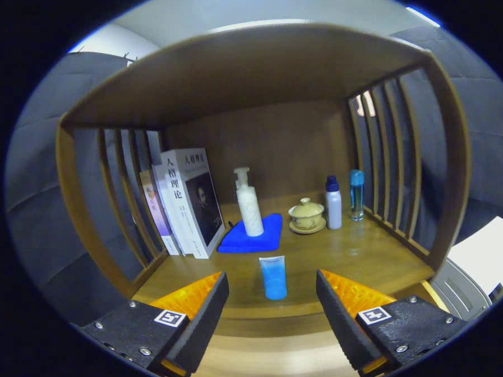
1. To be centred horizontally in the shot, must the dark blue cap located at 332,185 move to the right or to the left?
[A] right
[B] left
[B] left
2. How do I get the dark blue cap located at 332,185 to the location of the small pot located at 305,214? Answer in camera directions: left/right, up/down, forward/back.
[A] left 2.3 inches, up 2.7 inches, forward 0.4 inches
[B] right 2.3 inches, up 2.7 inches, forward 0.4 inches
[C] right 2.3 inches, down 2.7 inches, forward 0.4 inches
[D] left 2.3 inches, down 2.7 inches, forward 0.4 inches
[D] left 2.3 inches, down 2.7 inches, forward 0.4 inches
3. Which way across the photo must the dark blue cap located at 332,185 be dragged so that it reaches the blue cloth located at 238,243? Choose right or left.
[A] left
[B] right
[A] left
